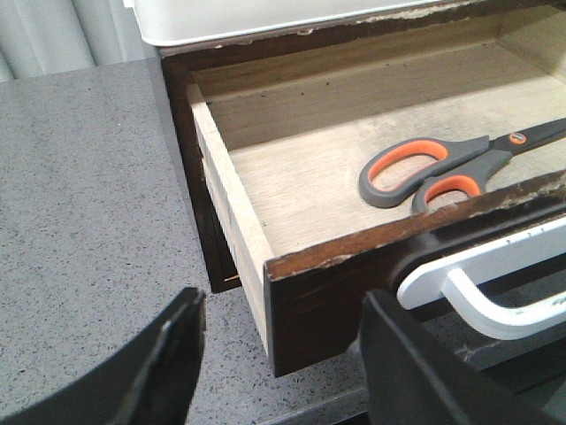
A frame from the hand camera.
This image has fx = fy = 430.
Ranking the point at (420, 179) and the pulled-out drawer at (354, 266) by depth, the farther comes out as the point at (420, 179).
The point at (137, 328) lies at a distance from the pulled-out drawer at (354, 266) of about 251 mm.
The depth of the point at (284, 276) is 149 mm.
The distance between the camera and the point at (137, 328) comes out to 350 mm.
As for the point at (99, 297) and the point at (327, 181), the farther away is the point at (99, 297).
The picture puts the point at (268, 127) at a depth of 331 mm.
